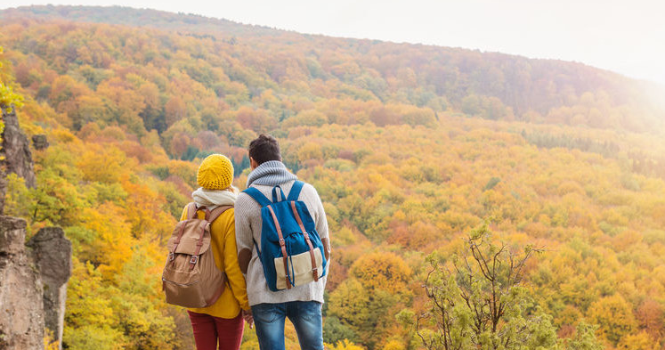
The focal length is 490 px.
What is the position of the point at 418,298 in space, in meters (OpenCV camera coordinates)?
(6.42, 9.19, 36.44)

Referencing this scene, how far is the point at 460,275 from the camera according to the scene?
23.2ft

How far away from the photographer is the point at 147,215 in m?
31.9

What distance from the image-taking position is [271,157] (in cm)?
315

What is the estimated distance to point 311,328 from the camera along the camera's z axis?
9.87 feet

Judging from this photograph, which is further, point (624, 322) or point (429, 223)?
point (429, 223)

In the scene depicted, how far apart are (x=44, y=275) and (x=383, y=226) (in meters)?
44.6

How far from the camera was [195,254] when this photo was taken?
9.64ft

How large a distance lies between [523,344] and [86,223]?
2060cm

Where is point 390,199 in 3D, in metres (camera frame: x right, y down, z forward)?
(7.57, 3.26, 64.23)

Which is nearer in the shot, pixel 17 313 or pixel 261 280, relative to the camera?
pixel 261 280

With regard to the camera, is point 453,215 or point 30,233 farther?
point 453,215

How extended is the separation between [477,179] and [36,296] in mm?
68412

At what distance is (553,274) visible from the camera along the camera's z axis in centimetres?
3985

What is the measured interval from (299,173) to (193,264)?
221 feet

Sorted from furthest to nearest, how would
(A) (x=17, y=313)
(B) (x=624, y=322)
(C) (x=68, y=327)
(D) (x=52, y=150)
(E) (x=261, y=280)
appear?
(B) (x=624, y=322) → (D) (x=52, y=150) → (C) (x=68, y=327) → (A) (x=17, y=313) → (E) (x=261, y=280)

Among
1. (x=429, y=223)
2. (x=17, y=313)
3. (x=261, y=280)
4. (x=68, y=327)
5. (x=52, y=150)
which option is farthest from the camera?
(x=429, y=223)

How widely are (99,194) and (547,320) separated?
95.7ft

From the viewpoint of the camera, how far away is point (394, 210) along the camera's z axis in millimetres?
59035

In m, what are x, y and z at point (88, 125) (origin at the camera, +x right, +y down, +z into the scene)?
(-30.76, -6.28, 62.83)

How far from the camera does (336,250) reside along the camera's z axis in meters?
44.5

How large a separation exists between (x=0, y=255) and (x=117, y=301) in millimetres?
11336

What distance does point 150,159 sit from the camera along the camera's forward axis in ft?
198
